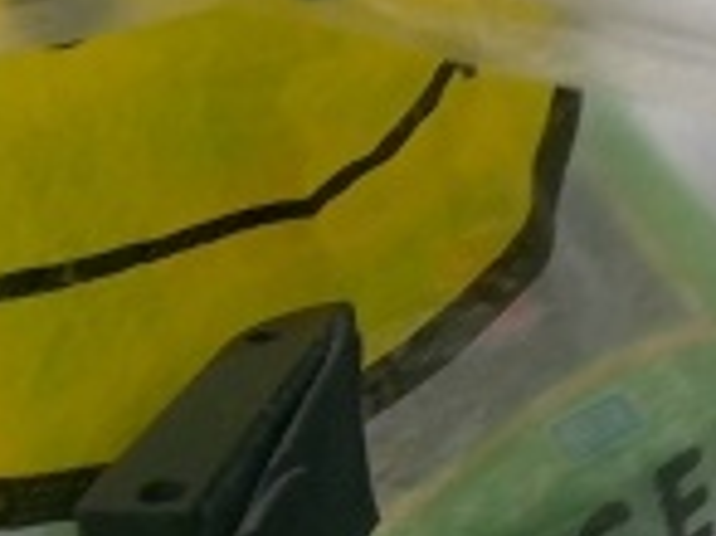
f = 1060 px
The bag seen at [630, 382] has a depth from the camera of 14.9 cm.
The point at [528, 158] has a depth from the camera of 14.8 cm.
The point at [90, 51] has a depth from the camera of 10.2 cm.
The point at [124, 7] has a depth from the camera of 10.3 cm.
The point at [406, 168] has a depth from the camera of 13.1 cm.
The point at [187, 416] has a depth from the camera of 8.4 cm.
